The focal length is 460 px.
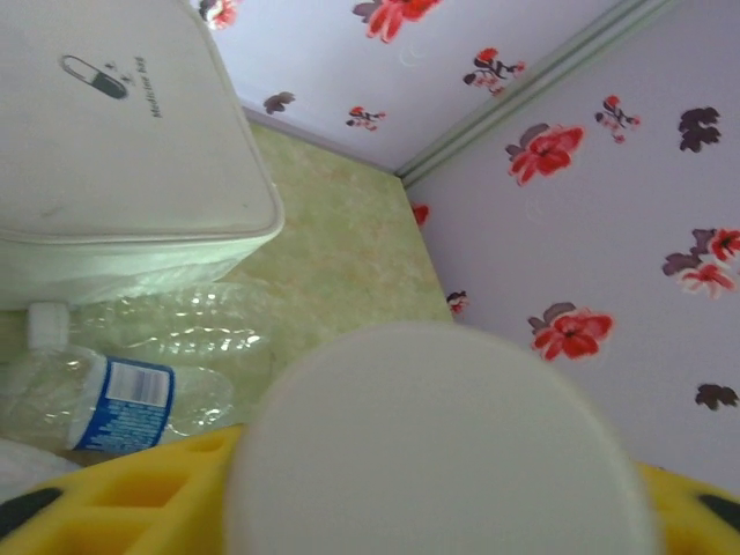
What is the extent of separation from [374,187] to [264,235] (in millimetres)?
380

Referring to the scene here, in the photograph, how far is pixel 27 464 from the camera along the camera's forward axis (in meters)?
0.223

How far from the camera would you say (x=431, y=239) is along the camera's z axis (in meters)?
0.812

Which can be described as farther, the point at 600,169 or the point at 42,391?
the point at 600,169

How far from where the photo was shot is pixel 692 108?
1.898ft

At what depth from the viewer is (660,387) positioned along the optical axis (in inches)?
23.10

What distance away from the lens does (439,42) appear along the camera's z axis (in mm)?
572

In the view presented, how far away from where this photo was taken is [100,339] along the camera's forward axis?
30.1 centimetres

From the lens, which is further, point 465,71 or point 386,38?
point 465,71

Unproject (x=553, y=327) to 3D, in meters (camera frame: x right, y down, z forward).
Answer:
(0.273, 0.076, 0.675)

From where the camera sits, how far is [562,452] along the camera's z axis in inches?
2.43

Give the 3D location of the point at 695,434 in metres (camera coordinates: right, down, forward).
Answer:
(0.407, 0.196, 0.562)

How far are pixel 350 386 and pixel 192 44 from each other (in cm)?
41.3

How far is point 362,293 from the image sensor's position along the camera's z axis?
0.566 metres

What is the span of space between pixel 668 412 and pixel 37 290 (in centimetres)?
68.3

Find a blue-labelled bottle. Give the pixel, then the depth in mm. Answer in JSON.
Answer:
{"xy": [116, 399], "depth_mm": 256}

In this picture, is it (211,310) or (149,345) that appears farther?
(211,310)

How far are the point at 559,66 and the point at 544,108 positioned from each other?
6.0cm
